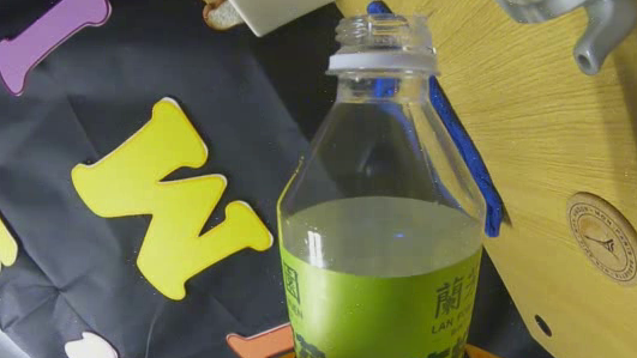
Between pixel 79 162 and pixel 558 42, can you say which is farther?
pixel 79 162

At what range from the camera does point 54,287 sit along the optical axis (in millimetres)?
699

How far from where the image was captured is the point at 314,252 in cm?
8.9

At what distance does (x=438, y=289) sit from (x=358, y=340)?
2.5 centimetres

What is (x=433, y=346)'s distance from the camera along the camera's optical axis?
0.09 meters

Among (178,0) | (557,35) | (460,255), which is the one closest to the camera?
(460,255)

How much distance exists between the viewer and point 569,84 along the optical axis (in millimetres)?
177

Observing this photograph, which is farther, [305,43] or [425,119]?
[305,43]

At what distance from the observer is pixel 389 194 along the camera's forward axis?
0.281 ft

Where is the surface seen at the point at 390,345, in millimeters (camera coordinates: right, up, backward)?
(17, -47, -86)

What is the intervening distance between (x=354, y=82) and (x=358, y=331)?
0.231 feet

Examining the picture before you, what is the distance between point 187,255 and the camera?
2.111 ft

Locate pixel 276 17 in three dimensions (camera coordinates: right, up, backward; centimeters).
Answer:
(-6.2, 24.4, -46.8)

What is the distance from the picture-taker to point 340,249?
0.282 feet

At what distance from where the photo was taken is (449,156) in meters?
0.09

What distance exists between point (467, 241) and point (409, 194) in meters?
0.02

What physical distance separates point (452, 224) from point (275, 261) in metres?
0.60

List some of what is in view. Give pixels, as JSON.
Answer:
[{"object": "water bottle", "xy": [380, 262]}, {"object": "coaster", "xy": [606, 237]}]
